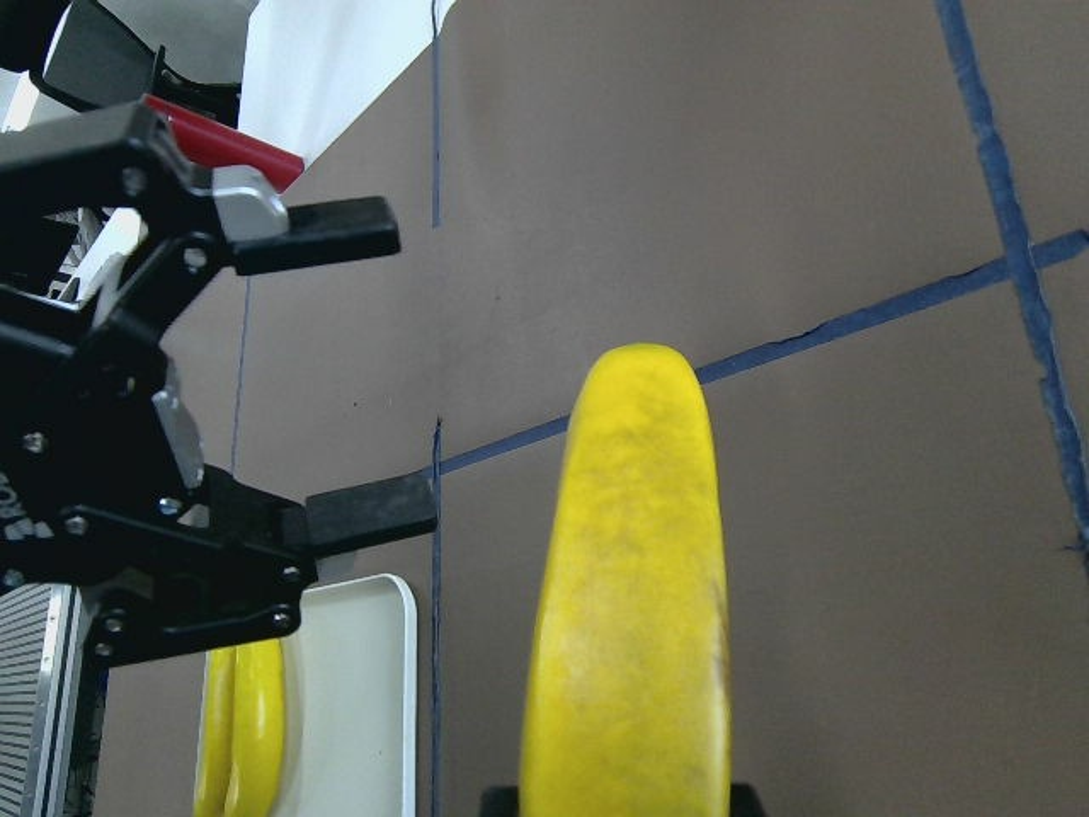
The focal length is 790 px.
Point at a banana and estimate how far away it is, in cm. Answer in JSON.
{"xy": [625, 732], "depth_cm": 11.4}
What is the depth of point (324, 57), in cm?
116.5
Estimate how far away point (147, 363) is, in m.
0.231
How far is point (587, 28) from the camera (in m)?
0.542
